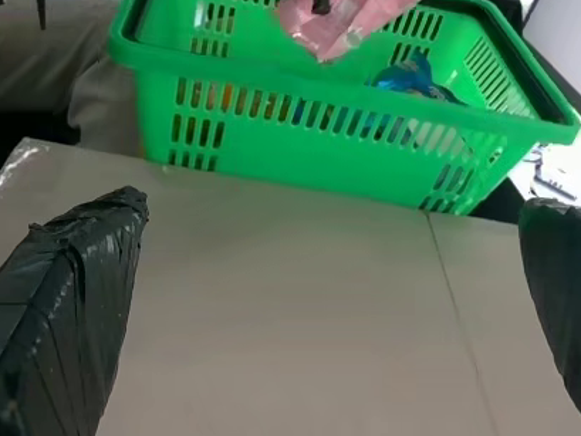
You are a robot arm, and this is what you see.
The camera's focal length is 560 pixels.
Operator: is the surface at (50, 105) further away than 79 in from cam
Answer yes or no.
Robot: no
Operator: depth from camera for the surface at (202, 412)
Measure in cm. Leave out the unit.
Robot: 32.5
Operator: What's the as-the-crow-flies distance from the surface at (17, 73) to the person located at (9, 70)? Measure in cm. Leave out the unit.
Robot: 1.3
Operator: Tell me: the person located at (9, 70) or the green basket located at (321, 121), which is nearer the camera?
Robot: green basket
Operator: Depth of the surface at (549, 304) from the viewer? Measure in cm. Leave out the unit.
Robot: 9.5
